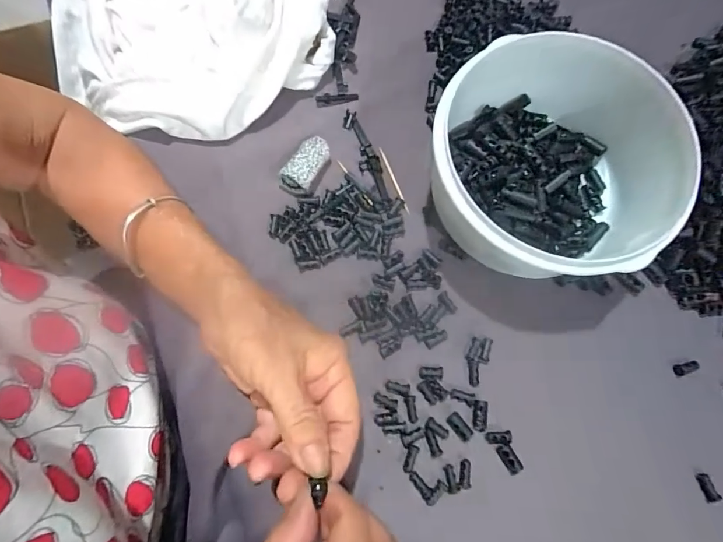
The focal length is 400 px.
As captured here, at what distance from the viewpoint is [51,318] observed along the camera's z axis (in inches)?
9.32

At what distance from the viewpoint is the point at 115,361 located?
27.4cm

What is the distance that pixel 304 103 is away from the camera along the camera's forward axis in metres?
0.334

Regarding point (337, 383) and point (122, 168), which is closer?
point (337, 383)

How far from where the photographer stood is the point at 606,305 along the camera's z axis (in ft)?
0.971

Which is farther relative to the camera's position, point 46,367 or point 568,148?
point 568,148

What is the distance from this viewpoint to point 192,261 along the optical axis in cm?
24.0

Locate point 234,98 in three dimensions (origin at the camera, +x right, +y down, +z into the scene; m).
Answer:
(-0.095, -0.129, 0.298)

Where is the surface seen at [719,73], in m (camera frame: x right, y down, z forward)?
(0.289, -0.160, 0.323)

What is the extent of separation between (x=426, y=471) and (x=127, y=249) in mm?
245

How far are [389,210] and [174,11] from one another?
0.767 ft

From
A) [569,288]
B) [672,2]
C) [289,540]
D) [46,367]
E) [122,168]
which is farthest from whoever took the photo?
[672,2]

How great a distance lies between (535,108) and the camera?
1.039 feet

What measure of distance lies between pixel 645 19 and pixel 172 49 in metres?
0.413

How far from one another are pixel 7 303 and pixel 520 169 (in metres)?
0.330

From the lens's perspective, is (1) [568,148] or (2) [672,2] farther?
(2) [672,2]

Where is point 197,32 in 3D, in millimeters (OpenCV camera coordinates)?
(-128, -186, 311)

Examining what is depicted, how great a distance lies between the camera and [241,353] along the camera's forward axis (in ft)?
0.693

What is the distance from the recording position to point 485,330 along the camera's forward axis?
0.982 ft

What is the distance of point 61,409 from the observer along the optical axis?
229 mm

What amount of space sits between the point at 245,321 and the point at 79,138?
17.7 cm

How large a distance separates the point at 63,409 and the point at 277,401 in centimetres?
13.2

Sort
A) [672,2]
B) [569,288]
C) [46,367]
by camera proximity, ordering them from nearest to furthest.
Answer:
[46,367], [569,288], [672,2]
